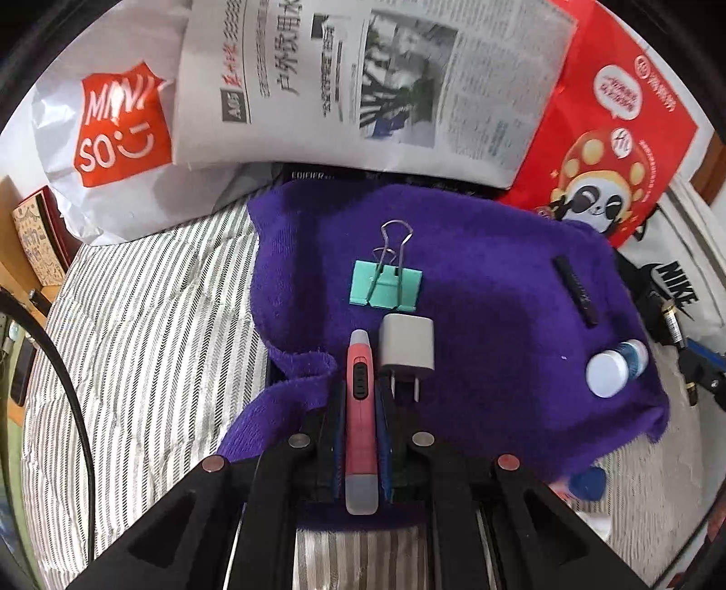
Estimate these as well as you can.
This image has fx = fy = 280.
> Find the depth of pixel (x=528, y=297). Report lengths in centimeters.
19.8
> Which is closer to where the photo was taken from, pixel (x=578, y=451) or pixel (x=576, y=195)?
pixel (x=578, y=451)
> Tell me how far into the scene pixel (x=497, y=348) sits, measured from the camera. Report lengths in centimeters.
17.0
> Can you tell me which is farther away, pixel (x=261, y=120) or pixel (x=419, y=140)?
pixel (x=419, y=140)
